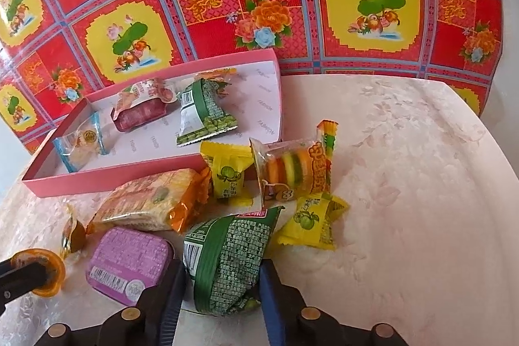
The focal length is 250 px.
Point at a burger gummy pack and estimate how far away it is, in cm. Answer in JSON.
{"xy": [290, 172], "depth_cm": 13.4}
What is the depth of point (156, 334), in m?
0.07
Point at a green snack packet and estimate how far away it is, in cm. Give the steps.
Pixel: (226, 262)
Endpoints: (229, 215), (247, 309)
Span in pixels = √((247 - 229)² + (309 - 215)²) = 96 px
Physical span ≈ 4.7 cm
Depth = focal length · physical span / span in pixels = 250 · 4.7 / 96 = 12.2 cm
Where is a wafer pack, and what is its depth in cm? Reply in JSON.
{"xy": [149, 200], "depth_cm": 14.3}
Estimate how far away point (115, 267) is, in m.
0.14
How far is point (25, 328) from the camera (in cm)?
14.2
